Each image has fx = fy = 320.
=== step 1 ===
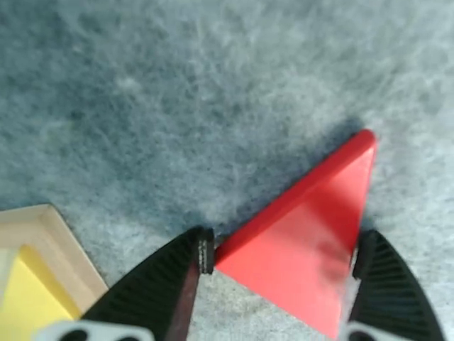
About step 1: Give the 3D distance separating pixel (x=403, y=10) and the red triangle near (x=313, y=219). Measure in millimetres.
about 61 millimeters
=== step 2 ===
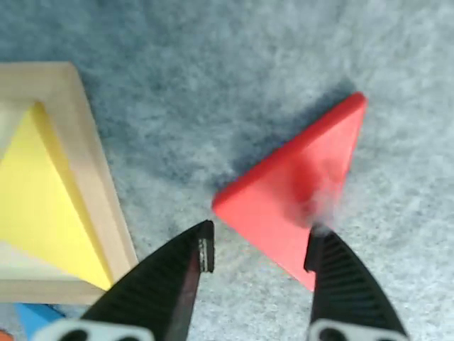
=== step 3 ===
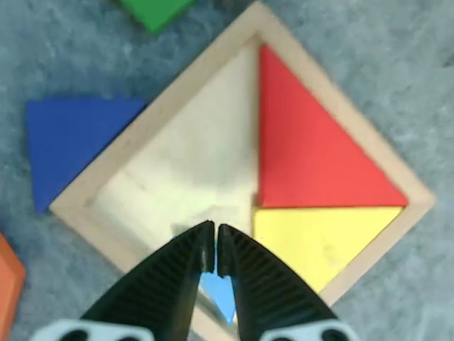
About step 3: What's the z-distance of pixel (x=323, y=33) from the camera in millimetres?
about 142 millimeters
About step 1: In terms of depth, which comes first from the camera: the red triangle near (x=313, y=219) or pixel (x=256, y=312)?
the red triangle near (x=313, y=219)
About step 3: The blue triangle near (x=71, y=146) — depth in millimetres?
about 127 millimeters
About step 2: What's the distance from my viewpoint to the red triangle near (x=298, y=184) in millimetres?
about 117 millimeters
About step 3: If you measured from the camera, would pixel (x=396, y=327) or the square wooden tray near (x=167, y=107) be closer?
the square wooden tray near (x=167, y=107)
